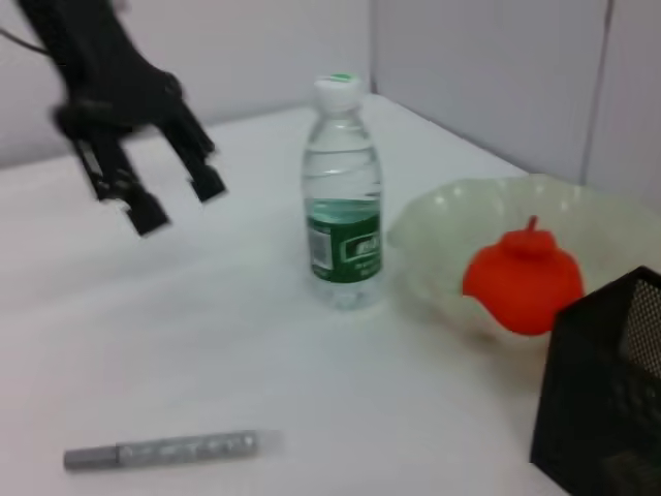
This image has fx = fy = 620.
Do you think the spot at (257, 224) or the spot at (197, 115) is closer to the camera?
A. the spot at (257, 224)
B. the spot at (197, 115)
A
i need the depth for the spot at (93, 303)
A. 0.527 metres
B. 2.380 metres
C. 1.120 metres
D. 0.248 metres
A
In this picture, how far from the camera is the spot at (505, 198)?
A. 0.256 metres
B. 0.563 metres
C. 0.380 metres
B
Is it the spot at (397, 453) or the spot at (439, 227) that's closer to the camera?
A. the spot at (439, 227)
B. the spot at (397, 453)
B
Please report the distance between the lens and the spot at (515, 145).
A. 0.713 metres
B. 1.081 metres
A
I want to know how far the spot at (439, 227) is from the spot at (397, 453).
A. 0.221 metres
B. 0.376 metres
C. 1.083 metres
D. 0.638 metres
A
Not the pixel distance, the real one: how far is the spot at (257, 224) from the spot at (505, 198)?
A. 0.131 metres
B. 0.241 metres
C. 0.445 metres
B
